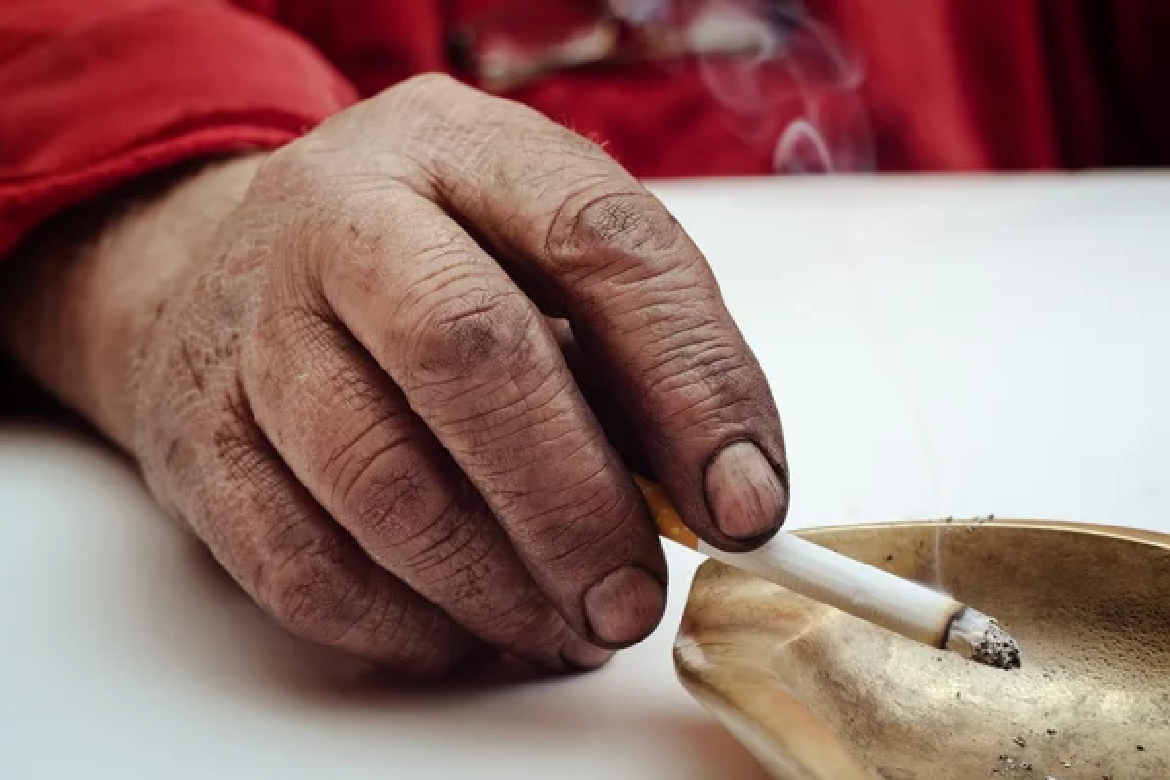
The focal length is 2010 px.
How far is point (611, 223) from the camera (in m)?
0.313
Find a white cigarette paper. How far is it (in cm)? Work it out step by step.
Pixel: (849, 585)
Opposite edges: (699, 543), (950, 621)
Apparent size = sqrt((950 - 699)^2 + (621 - 543)^2) = 263 px
Physical size: about 3.9 cm
Distance from the camera = focal length * physical size / apparent size = 2010 * 3.9 / 263 = 29.8 cm
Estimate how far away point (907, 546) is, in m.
0.328
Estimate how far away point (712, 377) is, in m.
0.305
